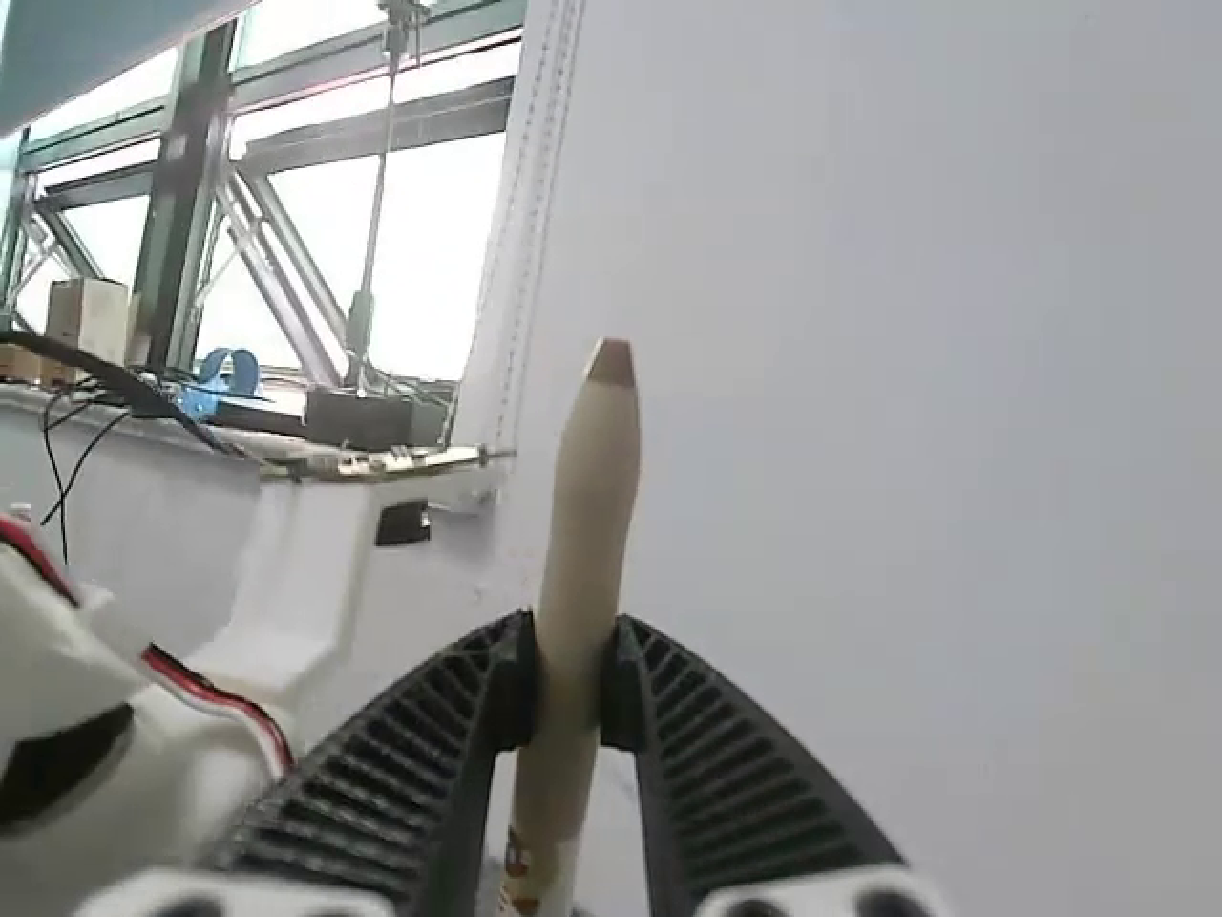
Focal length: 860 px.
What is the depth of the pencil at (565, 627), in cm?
12.1
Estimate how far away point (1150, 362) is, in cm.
48.1
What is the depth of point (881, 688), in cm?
55.0
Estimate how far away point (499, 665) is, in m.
0.113
